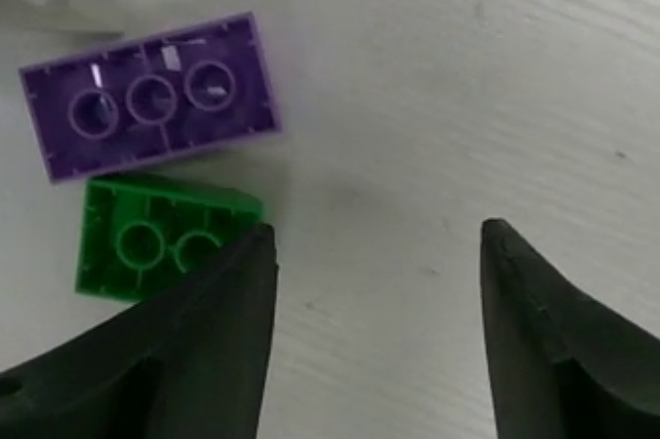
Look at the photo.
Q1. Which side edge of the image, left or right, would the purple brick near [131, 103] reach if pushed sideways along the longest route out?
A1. Right.

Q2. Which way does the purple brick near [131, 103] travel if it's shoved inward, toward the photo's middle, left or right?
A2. Right.

